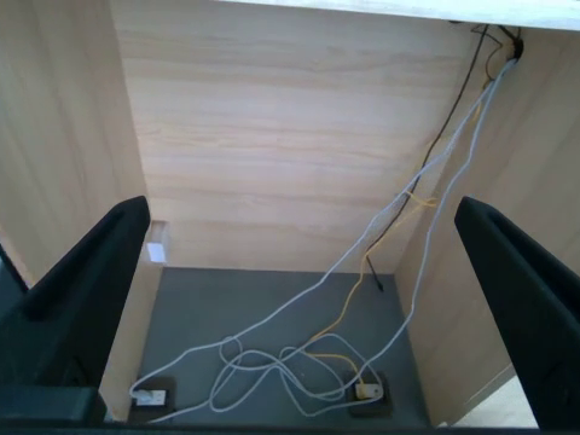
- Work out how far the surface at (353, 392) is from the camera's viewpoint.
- 104.1 cm
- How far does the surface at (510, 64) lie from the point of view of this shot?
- 78.2 cm
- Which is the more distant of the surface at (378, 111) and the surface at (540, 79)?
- The surface at (378, 111)
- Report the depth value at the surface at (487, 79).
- 81.7 cm
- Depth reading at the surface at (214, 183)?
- 99.3 cm
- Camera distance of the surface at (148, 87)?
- 81.1 cm
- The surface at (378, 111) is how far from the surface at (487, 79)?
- 20.9 cm
